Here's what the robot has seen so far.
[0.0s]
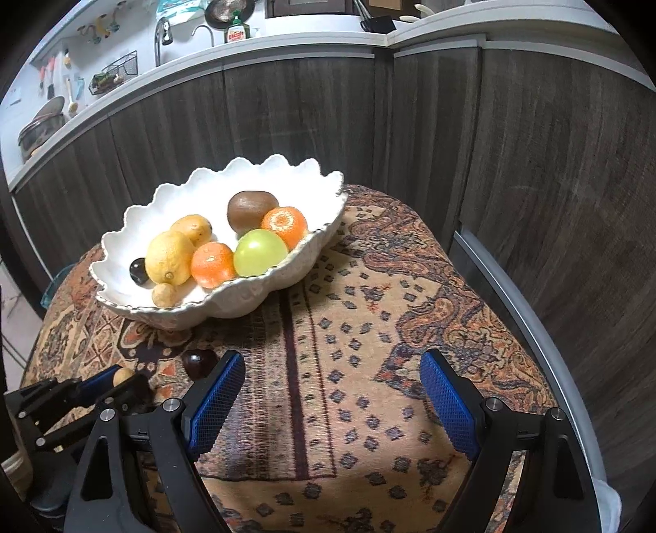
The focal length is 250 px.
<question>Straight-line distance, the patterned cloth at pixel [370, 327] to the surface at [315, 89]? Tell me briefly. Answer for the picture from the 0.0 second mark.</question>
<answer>637 mm or so.</answer>
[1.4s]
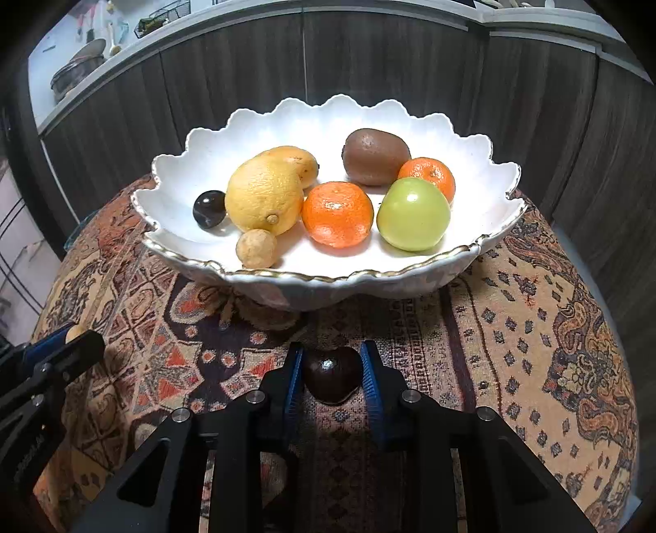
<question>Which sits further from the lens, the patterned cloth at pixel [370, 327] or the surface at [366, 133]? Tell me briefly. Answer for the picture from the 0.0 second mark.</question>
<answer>The surface at [366, 133], it's more distant.</answer>
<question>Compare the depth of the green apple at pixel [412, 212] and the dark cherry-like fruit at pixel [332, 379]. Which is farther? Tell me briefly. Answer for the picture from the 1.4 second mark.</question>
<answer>That would be the green apple.</answer>
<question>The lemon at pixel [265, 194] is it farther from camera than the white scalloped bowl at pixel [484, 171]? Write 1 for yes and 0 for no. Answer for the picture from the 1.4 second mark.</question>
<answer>0</answer>
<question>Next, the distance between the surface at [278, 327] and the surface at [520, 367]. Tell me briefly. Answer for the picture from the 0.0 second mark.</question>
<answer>Best guess: 200 mm.</answer>
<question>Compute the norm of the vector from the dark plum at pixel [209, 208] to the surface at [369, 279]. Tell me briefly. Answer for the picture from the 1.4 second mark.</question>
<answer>About 130 mm.</answer>
